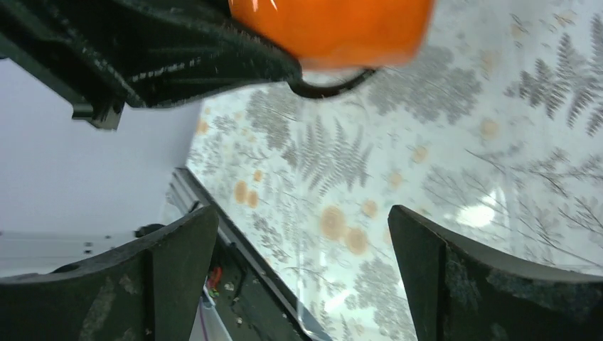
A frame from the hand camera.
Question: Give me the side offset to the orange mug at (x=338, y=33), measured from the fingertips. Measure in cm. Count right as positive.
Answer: +1.5

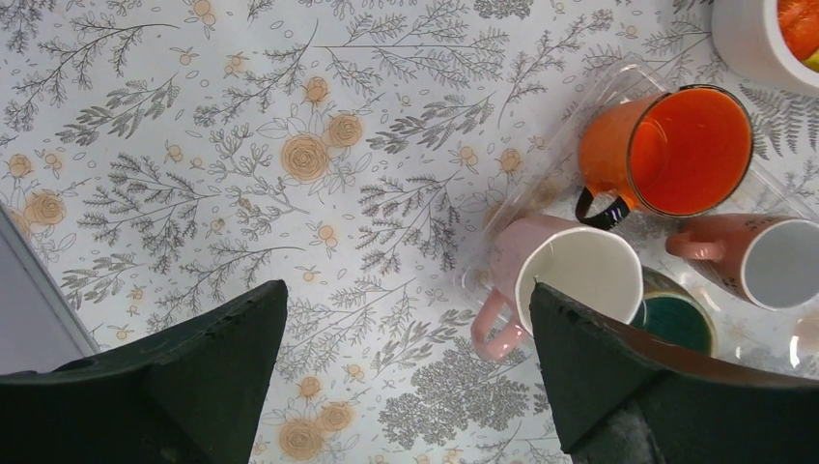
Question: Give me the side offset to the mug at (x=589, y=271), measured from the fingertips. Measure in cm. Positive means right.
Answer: +13.3

